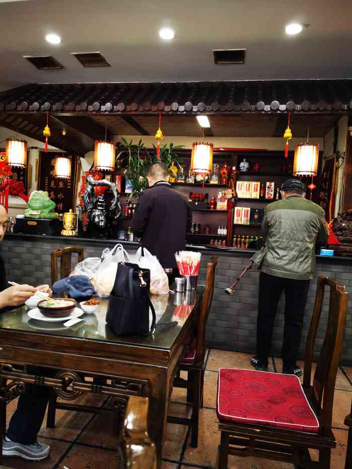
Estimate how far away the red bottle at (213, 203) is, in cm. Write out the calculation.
Opposite edges: (212, 196), (212, 210)
True size ≈ 19.0 cm
Size in pixels = 210 - 196 = 14 px
Focal length ≈ 370 px
Distance from the camera = focal length · true size / size in pixels = 370 · 19.0 / 14 = 502.1 cm
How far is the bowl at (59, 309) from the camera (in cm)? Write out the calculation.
Opposite edges: (37, 305), (75, 306)
True size ≈ 18.4 cm
Size in pixels = √((75 - 37)² + (306 - 305)²) = 38 px
Distance from the camera = focal length · true size / size in pixels = 370 · 18.4 / 38 = 179.2 cm
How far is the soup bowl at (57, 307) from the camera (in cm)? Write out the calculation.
Opposite edges: (37, 307), (75, 307)
True size ≈ 18.2 cm
Size in pixels = 75 - 37 = 38 px
Distance from the camera = focal length · true size / size in pixels = 370 · 18.2 / 38 = 177.2 cm
